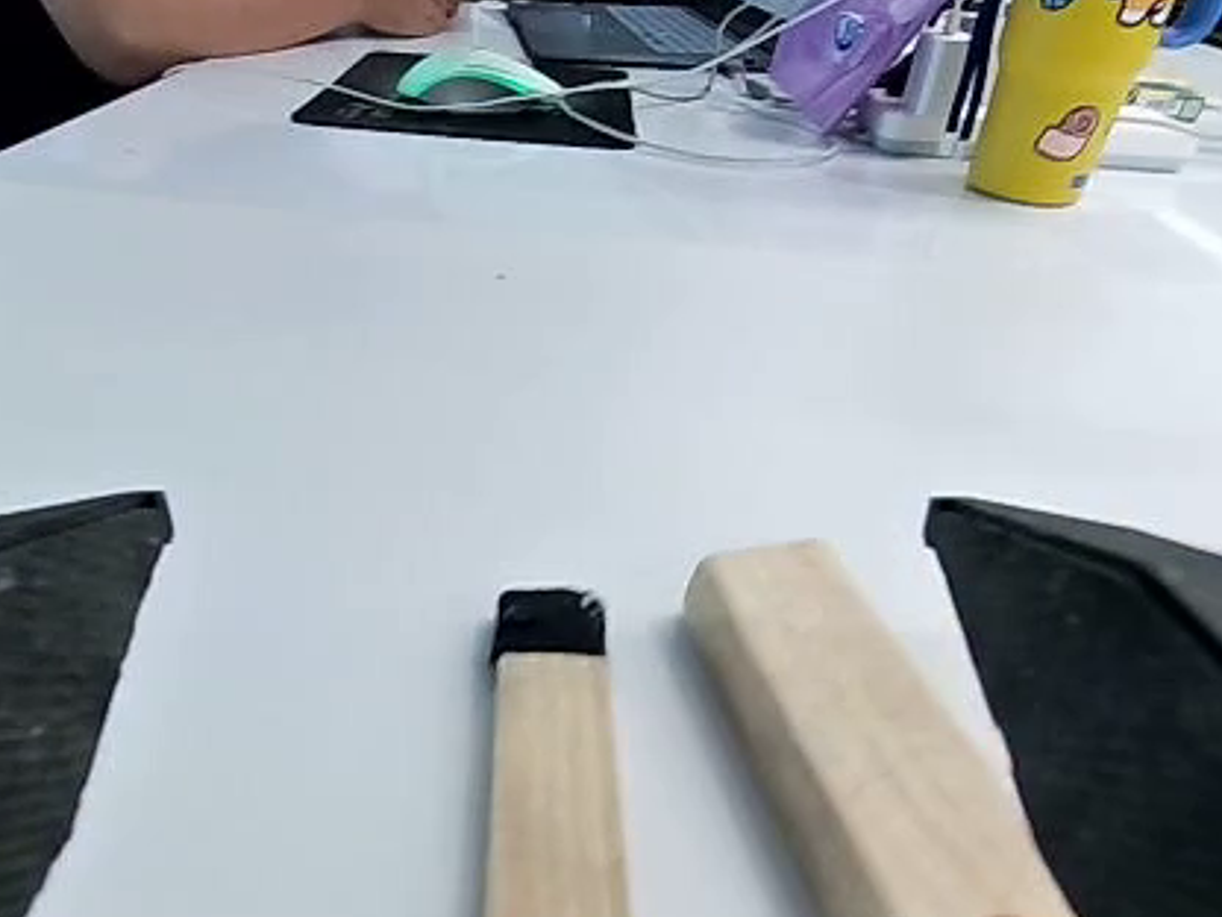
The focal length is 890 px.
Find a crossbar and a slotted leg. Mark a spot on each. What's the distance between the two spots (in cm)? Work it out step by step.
Crossbar: pixel (559, 871), depth ≈ 15.0 cm
Slotted leg: pixel (900, 809), depth ≈ 15.8 cm
Difference across the image ≈ 6.1 cm
Depth difference = 15.8 - 15.0 = 0.8 cm
Straight-line distance = √(difference across the image² + depth difference²) = √(6.1² + 0.8²) = 6.2 cm
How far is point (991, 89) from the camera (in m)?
0.543
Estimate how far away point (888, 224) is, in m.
0.487
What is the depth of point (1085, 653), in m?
0.070
